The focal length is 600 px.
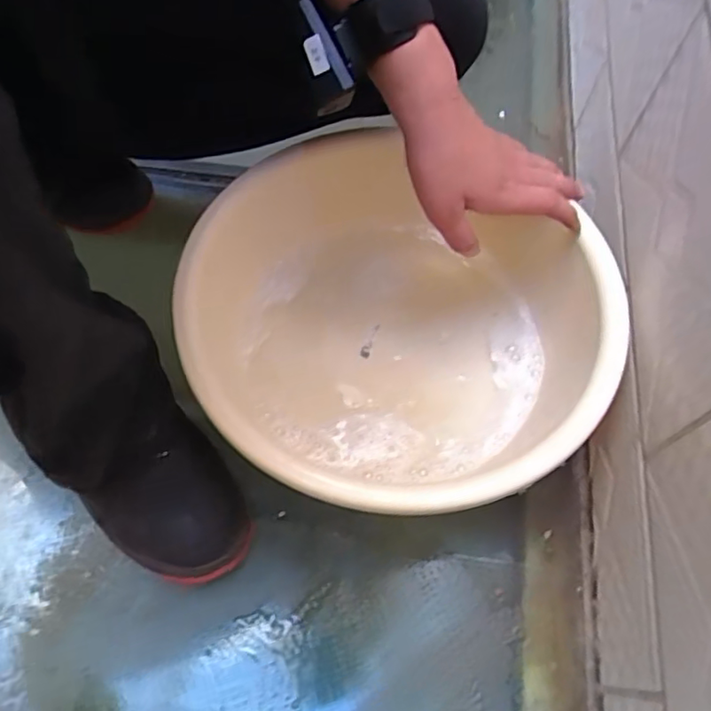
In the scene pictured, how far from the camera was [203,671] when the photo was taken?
17.11 inches

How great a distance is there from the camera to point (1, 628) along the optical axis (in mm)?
448

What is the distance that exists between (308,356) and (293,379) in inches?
1.12

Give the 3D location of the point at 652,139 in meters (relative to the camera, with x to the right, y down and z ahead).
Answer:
(0.233, -0.169, 0.469)

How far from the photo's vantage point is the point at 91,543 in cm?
47.4

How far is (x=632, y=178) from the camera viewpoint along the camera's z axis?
0.501 meters

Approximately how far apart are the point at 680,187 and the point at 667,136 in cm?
6.0

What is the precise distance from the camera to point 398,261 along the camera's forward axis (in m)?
0.596

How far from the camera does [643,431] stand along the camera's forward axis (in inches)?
16.40

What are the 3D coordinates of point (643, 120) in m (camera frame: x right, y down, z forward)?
(0.238, -0.194, 0.494)

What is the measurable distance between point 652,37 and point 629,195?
0.138 m

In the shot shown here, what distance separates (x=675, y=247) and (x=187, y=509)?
387mm

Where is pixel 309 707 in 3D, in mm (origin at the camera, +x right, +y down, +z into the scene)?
(-32, 249, 423)

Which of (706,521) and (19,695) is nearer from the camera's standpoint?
(706,521)

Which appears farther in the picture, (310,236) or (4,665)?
(310,236)

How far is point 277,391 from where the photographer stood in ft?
1.690

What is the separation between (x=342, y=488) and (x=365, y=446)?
9.4cm

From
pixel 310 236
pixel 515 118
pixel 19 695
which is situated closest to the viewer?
pixel 19 695

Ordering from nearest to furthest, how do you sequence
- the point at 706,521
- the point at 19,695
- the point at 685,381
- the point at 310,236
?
the point at 706,521 < the point at 685,381 < the point at 19,695 < the point at 310,236

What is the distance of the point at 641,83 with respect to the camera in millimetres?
514

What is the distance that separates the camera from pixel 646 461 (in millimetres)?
402

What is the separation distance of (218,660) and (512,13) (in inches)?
34.99

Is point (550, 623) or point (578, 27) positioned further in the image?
point (578, 27)
